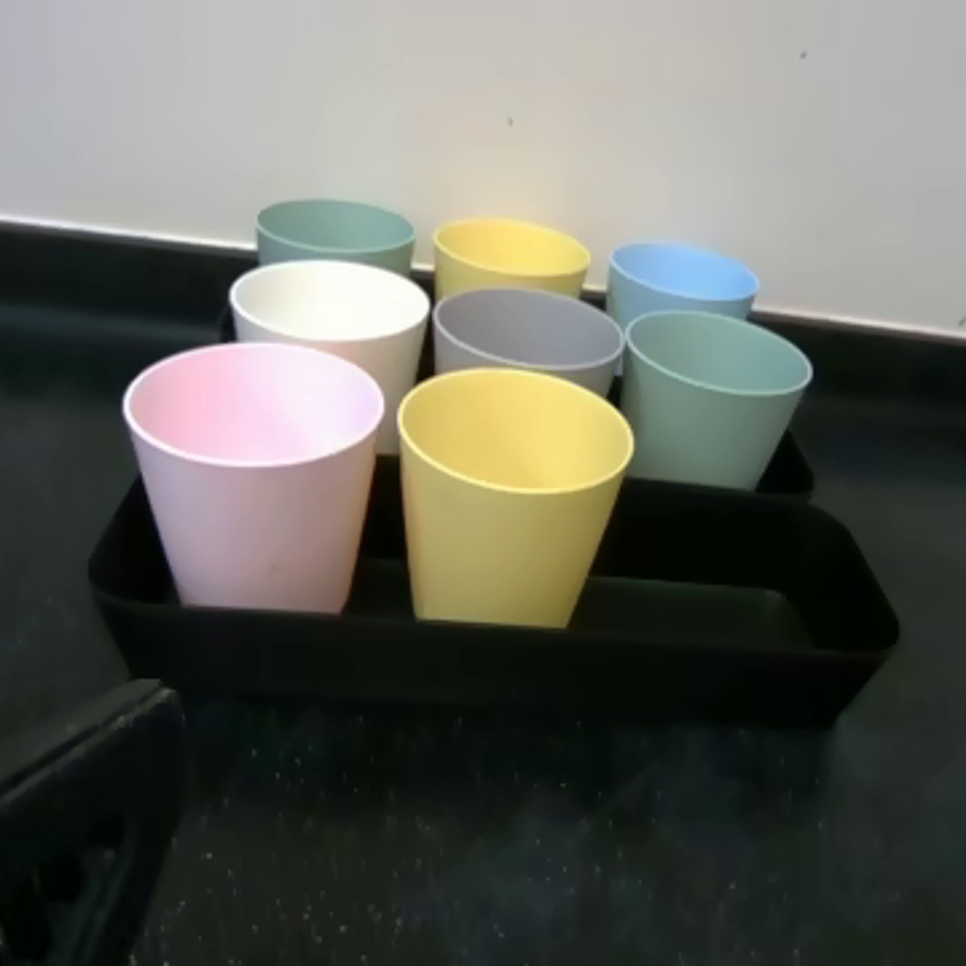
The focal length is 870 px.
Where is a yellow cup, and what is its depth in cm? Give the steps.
Position in the image: (513, 438)
Edges: (502, 621), (519, 372)
Apparent span = √((519 − 502)² + (621 − 372)²) = 250 px
Real span ≈ 8.4 cm
Depth = focal length × real span ÷ apparent span = 870 × 8.4 ÷ 250 = 29.2 cm
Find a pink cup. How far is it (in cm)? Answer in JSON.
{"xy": [253, 414], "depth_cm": 29.2}
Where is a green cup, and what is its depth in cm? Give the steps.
Position in the image: (736, 401)
Edges: (624, 389), (792, 408)
Apparent span = √((792 − 624)² + (408 − 389)²) = 169 px
Real span ≈ 6.5 cm
Depth = focal length × real span ÷ apparent span = 870 × 6.5 ÷ 169 = 33.5 cm
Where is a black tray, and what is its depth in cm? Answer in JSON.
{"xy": [760, 599], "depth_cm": 35.4}
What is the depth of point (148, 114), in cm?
43.2
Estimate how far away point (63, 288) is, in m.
0.467
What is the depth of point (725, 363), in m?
0.378
